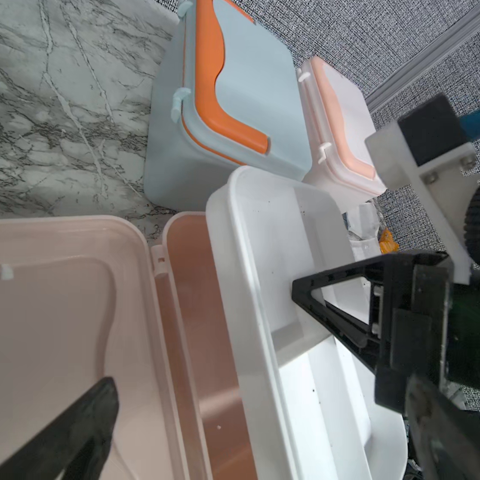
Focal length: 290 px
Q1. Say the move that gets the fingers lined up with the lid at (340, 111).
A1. Right 12.7cm, up 3.7cm

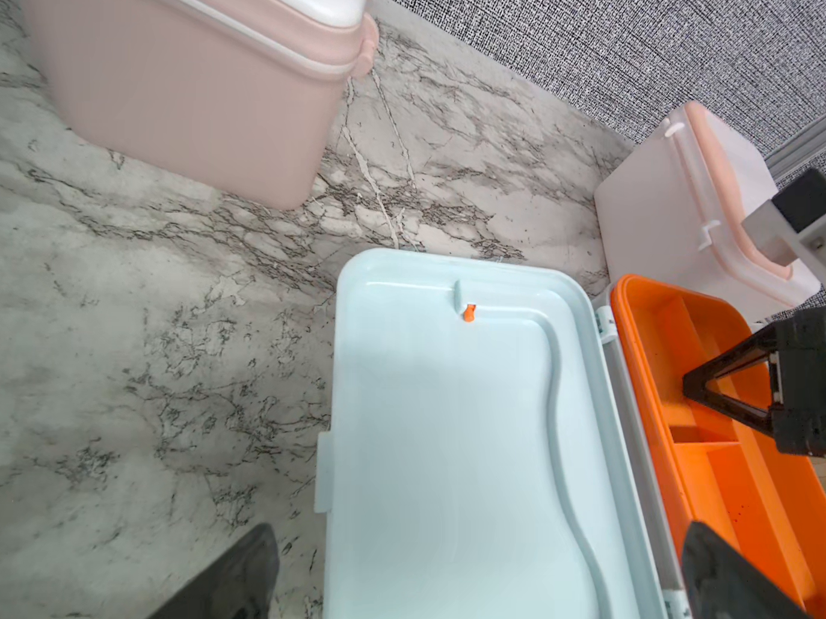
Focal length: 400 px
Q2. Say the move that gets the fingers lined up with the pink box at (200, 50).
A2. Left 13.9cm, up 10.8cm

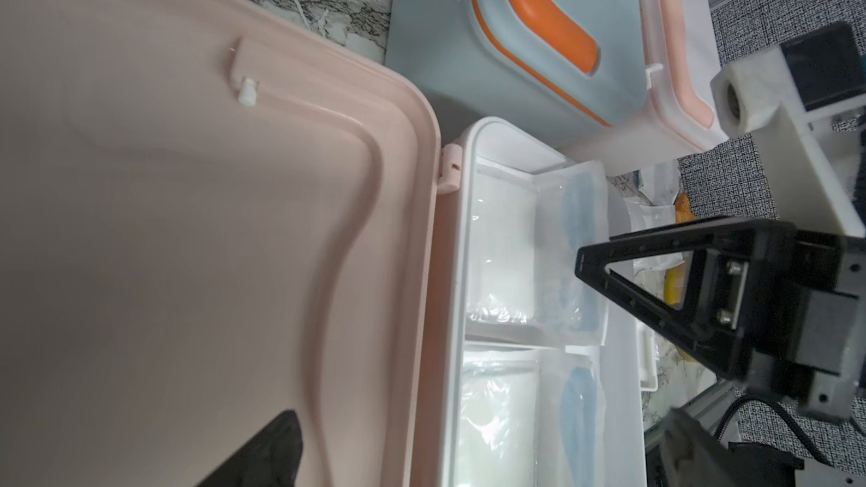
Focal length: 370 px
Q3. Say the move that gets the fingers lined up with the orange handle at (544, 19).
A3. Right 3.9cm, up 8.9cm

